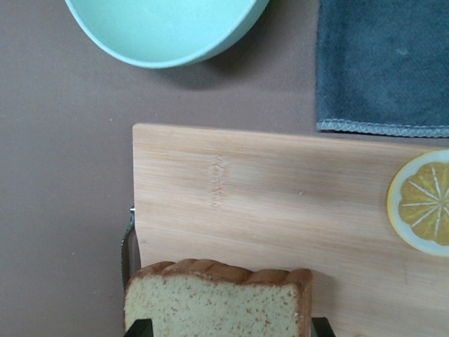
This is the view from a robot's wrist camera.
Question: Which direction, left or right, do you sweep the lemon slice at (447,196) to get it farther from the gripper, as the camera sees it?
Answer: right

Question: To place a caption next to the lemon slice at (447,196) inside the gap between the lemon slice at (447,196) and the gripper, should it sit to the right or left of the lemon slice at (447,196)?
Answer: left

Question: Which side of centre, right or left, is the only one the part of the green bowl at (148,29) is present in?
Answer: left

